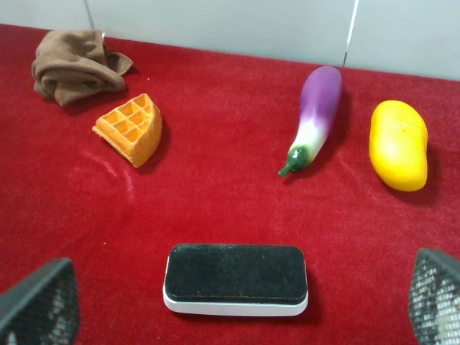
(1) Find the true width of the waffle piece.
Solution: ~70 millimetres
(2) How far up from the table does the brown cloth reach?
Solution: ~61 millimetres
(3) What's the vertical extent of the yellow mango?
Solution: ~55 millimetres
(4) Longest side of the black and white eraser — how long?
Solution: ~125 millimetres
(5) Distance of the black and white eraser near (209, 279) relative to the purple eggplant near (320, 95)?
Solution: ~272 millimetres
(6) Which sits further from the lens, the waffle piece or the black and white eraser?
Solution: The waffle piece
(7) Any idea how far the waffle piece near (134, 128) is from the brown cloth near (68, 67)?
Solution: ~133 millimetres
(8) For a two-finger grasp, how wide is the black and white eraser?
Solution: ~62 millimetres
